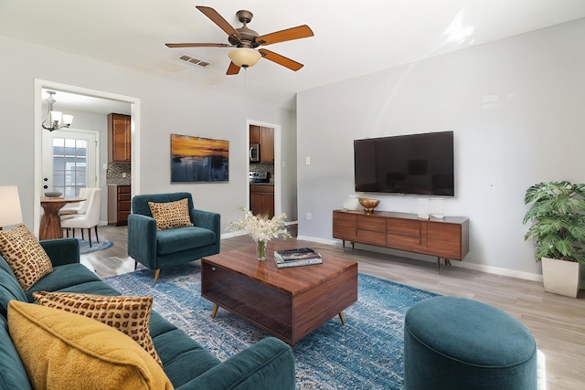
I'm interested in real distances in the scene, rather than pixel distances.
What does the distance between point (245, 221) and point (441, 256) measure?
2300 mm

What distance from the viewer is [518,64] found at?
10.3 ft

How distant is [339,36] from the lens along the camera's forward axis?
3113 mm

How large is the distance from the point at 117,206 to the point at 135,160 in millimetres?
2882

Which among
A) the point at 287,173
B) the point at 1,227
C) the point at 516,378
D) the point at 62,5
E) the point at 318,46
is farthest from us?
the point at 287,173

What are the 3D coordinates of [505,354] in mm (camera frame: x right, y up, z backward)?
(818, -613, -1125)

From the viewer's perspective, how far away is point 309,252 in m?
2.30

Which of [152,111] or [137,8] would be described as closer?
[137,8]

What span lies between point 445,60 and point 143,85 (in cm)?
402

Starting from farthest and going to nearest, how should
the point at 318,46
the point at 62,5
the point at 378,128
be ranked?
the point at 378,128, the point at 318,46, the point at 62,5

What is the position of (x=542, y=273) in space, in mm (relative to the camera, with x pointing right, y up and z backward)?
(2504, -787, -2939)

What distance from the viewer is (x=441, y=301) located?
1.53 m

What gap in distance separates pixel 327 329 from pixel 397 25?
2861 mm

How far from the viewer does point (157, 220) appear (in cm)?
342

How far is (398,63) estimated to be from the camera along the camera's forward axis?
3869mm

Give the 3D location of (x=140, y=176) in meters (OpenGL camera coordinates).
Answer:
(-2.16, 0.26, -4.17)

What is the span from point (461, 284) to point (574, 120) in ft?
6.43

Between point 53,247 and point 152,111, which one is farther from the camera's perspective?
point 152,111

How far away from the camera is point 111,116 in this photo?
654 cm

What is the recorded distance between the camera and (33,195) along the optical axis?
336 centimetres

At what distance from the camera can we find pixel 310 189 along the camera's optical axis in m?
5.07

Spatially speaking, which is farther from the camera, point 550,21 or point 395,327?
point 550,21

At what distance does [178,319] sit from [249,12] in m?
2.68
